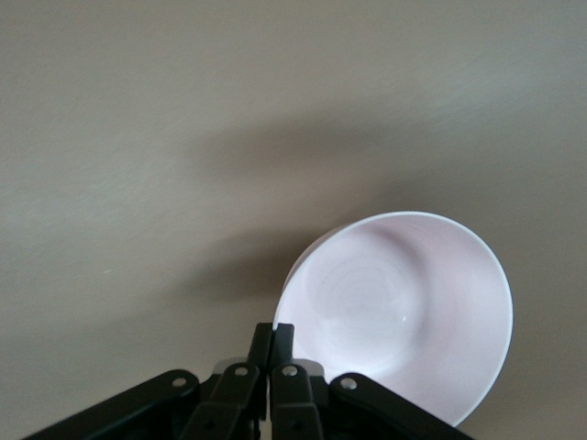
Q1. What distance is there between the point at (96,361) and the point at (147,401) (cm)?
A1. 14.2

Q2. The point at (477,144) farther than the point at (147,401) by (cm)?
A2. 13.0

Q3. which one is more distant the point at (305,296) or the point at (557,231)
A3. point at (557,231)

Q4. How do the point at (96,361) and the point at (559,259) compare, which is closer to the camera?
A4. point at (96,361)

